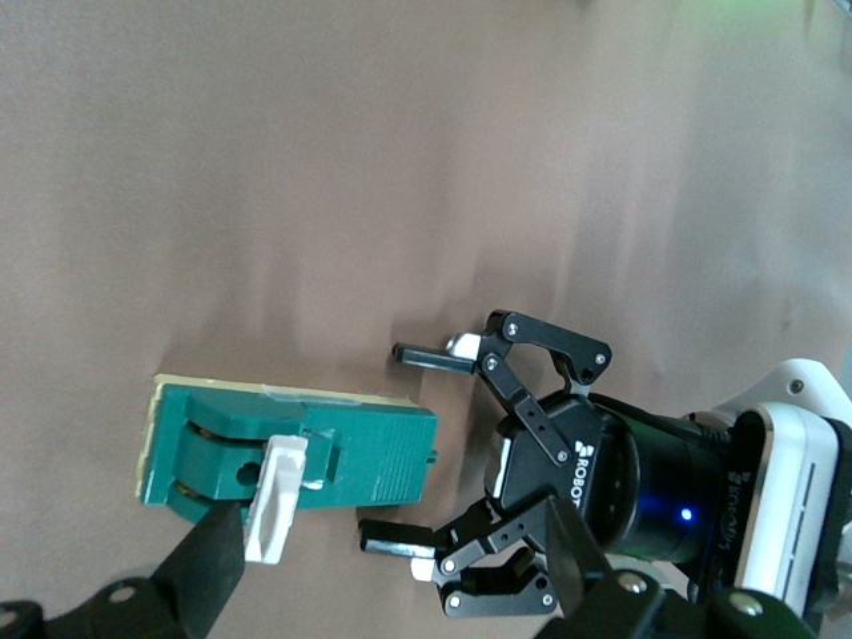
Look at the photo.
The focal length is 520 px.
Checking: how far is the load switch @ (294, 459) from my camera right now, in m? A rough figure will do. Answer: 0.17 m
